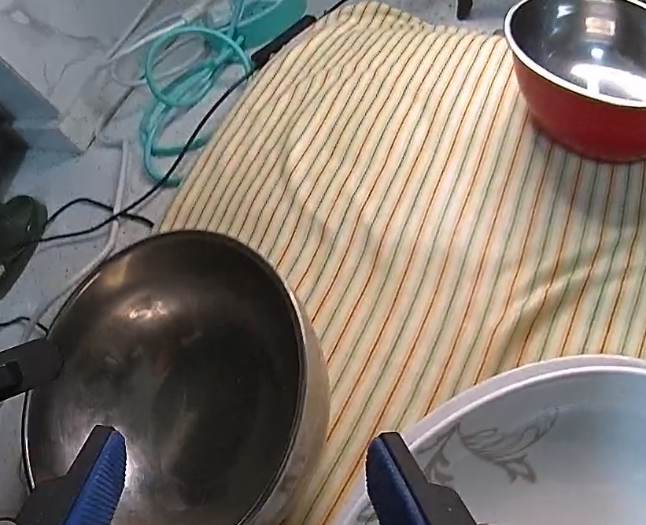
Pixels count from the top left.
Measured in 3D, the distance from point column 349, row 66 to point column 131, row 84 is 11.6 in.
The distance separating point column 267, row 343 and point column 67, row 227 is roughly 12.5 in.
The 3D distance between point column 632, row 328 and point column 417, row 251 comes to 4.4 in.
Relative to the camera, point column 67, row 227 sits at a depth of 16.4 in.
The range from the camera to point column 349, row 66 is 13.0 in.
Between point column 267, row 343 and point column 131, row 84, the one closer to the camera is point column 267, row 343.
